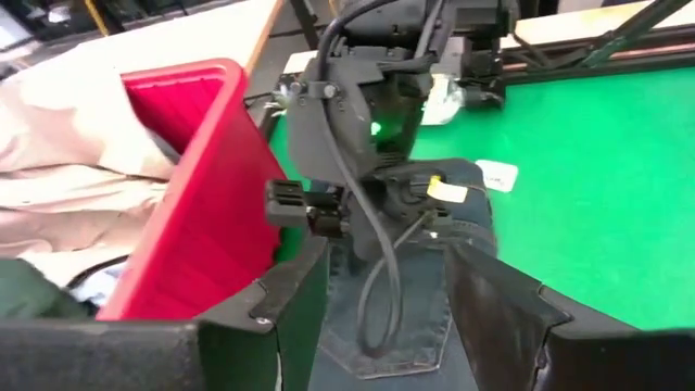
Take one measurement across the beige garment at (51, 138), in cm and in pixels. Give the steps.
Actual size ≈ 25.0 cm
Opposite edges: (21, 73), (109, 259)
Size in pixels = √((109 - 21)² + (259 - 73)²) = 206 px
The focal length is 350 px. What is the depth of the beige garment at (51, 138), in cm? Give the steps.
Depth = focal length × actual size / size in pixels = 350 × 25.0 / 206 = 42.5 cm
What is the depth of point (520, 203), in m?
0.43
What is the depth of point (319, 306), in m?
0.09
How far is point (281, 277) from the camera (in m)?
0.08
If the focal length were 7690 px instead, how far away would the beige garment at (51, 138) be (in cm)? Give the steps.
Depth = focal length × actual size / size in pixels = 7690 × 25.0 / 206 = 933.3 cm
